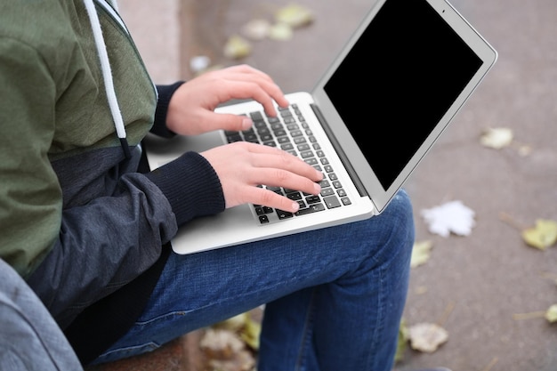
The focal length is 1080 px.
How wide should I open the fingers to get around the navy blue cuff seen at [189, 187] (m)? Number only.
0.08
How far does the navy blue cuff seen at [189, 187] lie from the point of view of this shot (m)? Number only.
1.14
How far off is the laptop keyboard seen at [297, 146] from whoever took this picture (m)? Number only.
1.30
